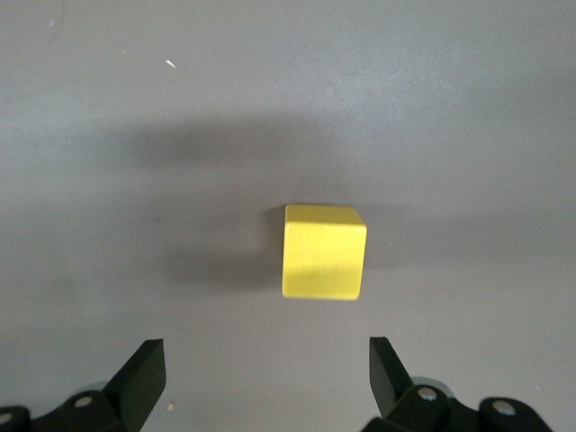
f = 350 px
The gripper's remaining advance to be level with the block is 2 in.
